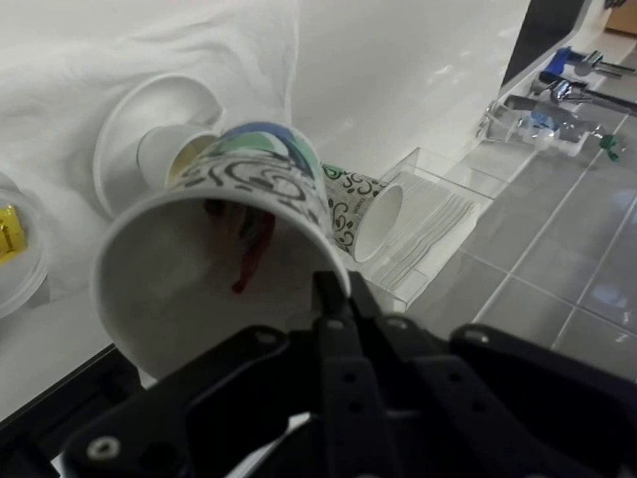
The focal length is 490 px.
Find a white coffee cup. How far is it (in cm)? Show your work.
Pixel: (173, 143)
Endpoints: (142, 174), (193, 124)
Size in pixels = √((193 − 142)² + (174 − 124)²) = 71 px
True size ≈ 5.0 cm
Distance = focal length × true size ÷ size in pixels = 490 × 5.0 ÷ 71 = 34.5 cm
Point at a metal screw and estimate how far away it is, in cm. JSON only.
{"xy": [103, 450], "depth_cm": 8.5}
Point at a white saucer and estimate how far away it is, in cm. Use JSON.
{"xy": [170, 100], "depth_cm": 35.0}
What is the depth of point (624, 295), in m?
0.752
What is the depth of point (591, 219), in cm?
87.6
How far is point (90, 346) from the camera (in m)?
0.422
